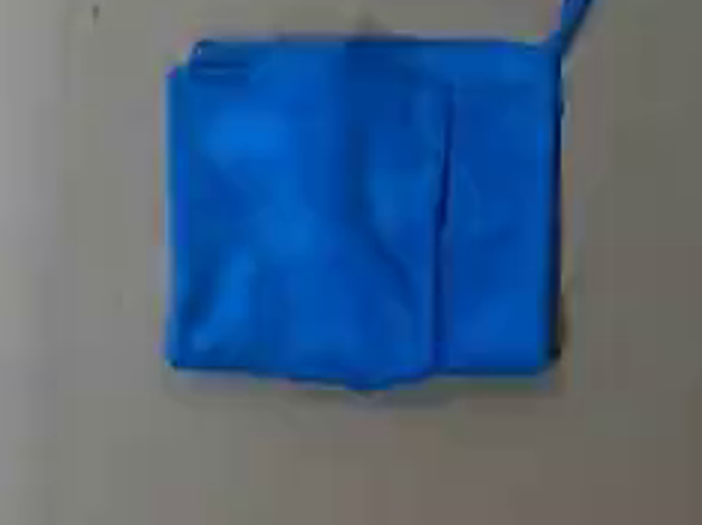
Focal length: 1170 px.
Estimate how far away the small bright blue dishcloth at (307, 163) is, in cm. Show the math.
True size: about 17.0 cm
Edges: (168, 162), (558, 167)
Apparent size = sqrt((558 - 168)^2 + (167 - 162)^2) = 390 px
Depth = focal length * true size / apparent size = 1170 * 17.0 / 390 = 51.0 cm
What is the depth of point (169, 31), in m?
0.51
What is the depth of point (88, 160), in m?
0.52
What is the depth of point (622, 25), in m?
0.50
